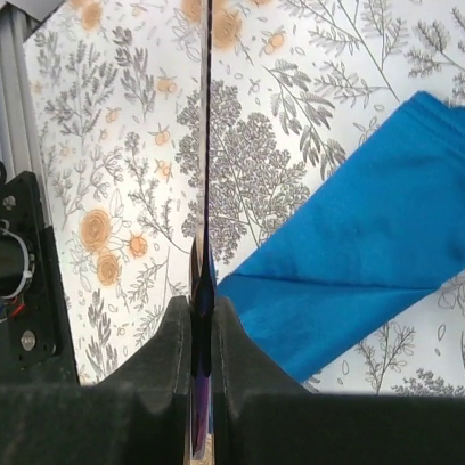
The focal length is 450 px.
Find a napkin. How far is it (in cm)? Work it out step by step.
Location: (434, 188)
Endpoints: (325, 183), (430, 293)
Apparent size = √((430 - 325)² + (293 - 183)²) = 152 px
Actual size ≈ 8.9 cm
Depth = focal length × actual size / apparent size = 450 × 8.9 / 152 = 26.3 cm
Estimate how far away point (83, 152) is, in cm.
43.2
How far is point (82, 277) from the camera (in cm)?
41.4
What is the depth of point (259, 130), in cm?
32.7
